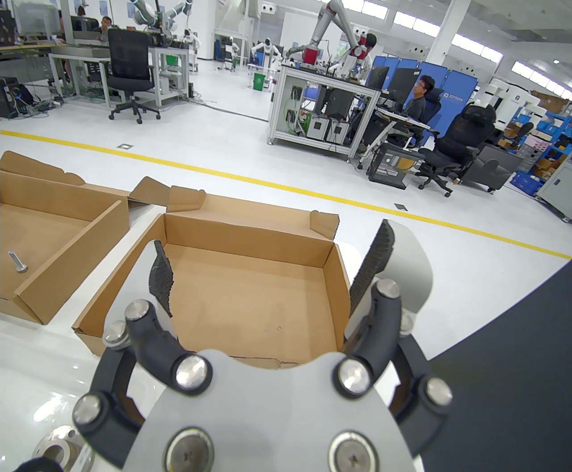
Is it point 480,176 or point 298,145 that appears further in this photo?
point 480,176

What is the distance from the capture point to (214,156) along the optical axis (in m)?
2.303

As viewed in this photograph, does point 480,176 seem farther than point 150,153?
Yes

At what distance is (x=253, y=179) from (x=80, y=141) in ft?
5.944

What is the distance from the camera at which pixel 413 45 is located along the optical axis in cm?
524.4

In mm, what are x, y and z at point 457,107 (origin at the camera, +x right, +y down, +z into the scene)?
(3745, -2466, 3945)

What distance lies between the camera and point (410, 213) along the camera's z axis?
2188 millimetres

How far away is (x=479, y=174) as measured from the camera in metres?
3.302

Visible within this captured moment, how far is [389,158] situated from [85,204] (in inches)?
110.86

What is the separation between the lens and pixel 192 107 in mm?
3419

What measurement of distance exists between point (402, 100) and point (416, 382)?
130.18 inches

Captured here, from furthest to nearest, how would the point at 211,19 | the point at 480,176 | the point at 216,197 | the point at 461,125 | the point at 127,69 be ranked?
the point at 211,19
the point at 480,176
the point at 461,125
the point at 127,69
the point at 216,197

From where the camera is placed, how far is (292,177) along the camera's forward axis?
2.238 meters

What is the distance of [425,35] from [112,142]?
767.6 cm

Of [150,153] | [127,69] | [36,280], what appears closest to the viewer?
[36,280]

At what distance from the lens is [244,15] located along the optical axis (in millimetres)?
5616

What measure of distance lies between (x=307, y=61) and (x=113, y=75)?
2.415 meters

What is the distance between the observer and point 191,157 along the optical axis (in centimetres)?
219.2

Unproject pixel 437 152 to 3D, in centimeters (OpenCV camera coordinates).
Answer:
(248.4, -116.0, 303.6)

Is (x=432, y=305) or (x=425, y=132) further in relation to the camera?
(x=425, y=132)

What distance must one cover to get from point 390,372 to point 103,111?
389.5 centimetres

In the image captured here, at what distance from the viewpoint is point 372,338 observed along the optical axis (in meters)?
0.070

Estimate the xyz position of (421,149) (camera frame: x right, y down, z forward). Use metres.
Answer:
(2.144, -1.149, 2.932)
